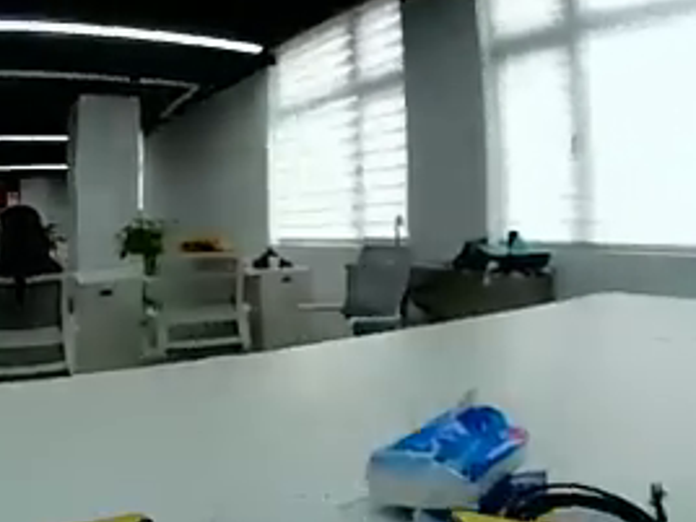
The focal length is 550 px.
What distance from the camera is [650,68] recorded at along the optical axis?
2246 mm

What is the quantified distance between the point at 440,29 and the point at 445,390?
129.60 inches

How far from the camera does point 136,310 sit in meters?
3.079

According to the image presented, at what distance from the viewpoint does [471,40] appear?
3292 mm

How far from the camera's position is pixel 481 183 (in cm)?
325.1

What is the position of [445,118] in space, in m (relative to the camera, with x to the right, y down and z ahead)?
(0.651, -0.945, 3.514)

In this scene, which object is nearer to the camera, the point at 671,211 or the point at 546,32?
the point at 671,211

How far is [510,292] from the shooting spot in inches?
100.45

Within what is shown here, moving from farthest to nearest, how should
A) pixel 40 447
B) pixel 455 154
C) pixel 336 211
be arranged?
pixel 336 211
pixel 455 154
pixel 40 447

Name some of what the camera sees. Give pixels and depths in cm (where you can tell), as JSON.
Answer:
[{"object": "blue tissue pack", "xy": [442, 450], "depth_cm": 42.8}, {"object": "coiled black cable", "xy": [596, 520]}]

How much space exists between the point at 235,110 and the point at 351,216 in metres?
2.420

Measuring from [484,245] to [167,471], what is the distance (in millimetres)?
2517

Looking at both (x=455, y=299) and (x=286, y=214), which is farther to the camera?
(x=286, y=214)

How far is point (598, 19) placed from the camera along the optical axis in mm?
2460

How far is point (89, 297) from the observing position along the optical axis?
2.945 metres

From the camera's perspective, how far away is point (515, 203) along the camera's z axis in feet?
9.968

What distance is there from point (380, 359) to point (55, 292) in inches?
81.59

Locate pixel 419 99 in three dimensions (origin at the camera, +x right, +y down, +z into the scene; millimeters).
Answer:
(510, -1132, 3727)
